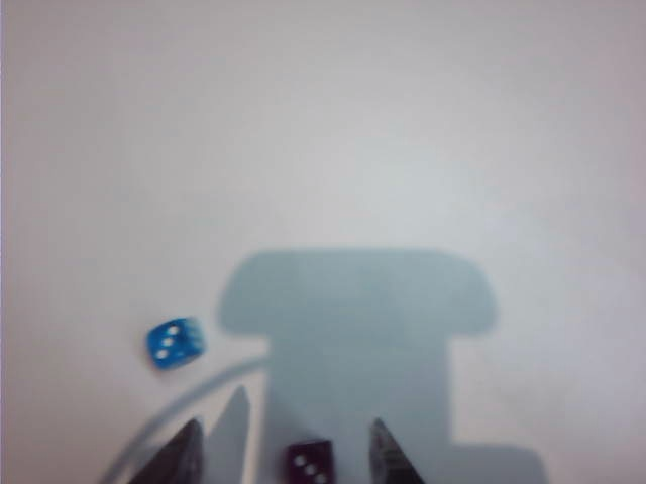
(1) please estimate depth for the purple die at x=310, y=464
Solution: Estimated at 11.9 centimetres.
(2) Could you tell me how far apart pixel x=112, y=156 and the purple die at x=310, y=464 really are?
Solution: approx 12.2 centimetres
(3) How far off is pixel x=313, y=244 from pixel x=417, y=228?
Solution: They're about 3.5 centimetres apart.
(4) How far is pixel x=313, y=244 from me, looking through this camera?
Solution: Estimated at 15.1 centimetres.
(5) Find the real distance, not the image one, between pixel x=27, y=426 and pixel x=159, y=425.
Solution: I get 4.0 centimetres.
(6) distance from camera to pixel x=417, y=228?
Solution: 15.1 centimetres or so.
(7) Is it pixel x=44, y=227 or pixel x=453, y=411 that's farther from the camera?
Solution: Pixel x=44, y=227 is further away.
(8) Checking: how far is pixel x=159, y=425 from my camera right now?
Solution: 13.6 centimetres.
